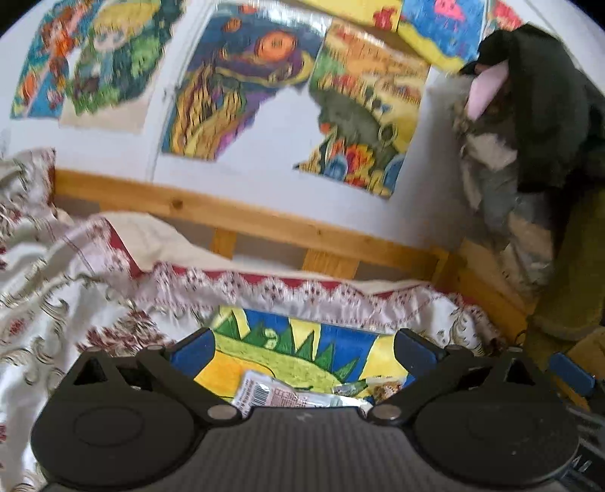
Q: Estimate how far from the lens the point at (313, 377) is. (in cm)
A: about 38.7 centimetres
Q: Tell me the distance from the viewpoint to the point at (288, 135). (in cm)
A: about 53.8 centimetres
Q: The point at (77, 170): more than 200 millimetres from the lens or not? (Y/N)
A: Y
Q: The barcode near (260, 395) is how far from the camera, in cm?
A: about 32.5 centimetres
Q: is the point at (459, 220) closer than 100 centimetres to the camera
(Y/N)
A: Y
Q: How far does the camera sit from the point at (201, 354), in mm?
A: about 118 millimetres
